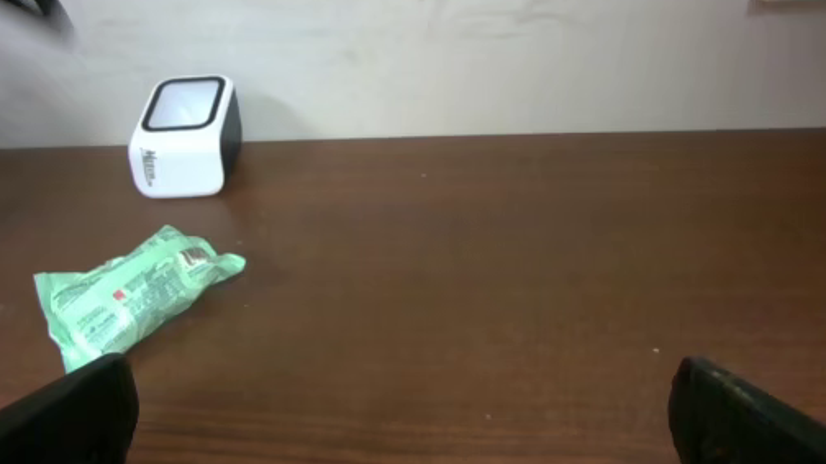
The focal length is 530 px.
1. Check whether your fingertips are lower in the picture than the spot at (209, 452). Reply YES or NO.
NO.
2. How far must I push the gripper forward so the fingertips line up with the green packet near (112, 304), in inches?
7.1 inches or so.
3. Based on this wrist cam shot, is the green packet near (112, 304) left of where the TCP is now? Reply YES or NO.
YES.
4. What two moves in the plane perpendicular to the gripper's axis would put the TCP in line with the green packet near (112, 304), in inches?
It's 6.6 inches left and 4.6 inches down in the gripper's frame.
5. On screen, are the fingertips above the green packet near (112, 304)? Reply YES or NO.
NO.
